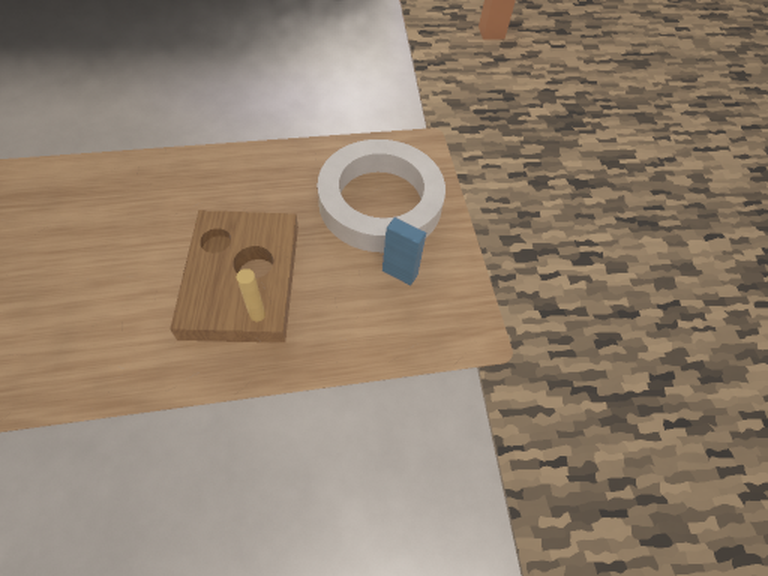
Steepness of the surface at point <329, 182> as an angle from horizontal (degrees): 0
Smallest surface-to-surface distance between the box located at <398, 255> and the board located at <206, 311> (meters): 0.07
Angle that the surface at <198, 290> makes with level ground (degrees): 0
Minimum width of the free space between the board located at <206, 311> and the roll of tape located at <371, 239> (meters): 0.02
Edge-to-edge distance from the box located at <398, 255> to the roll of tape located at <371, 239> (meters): 0.01
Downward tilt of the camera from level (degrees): 58
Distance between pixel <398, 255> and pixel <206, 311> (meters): 0.15
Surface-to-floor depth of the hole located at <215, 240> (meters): 0.01
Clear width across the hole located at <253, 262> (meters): 0.03
